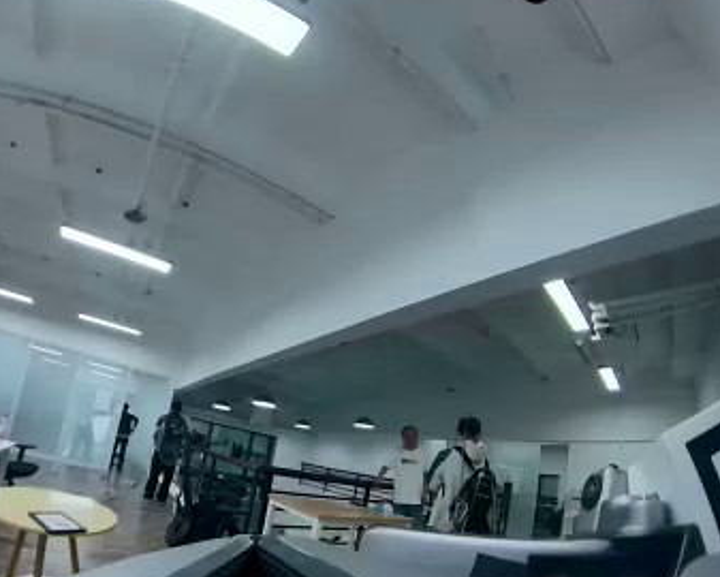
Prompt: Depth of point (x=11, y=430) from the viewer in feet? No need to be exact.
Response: That's 10 feet.

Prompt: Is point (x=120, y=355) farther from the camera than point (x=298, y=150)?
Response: Yes

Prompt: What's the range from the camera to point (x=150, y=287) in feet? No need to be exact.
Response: 17 feet or so.

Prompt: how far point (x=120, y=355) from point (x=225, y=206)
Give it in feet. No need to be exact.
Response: It's about 13 feet.

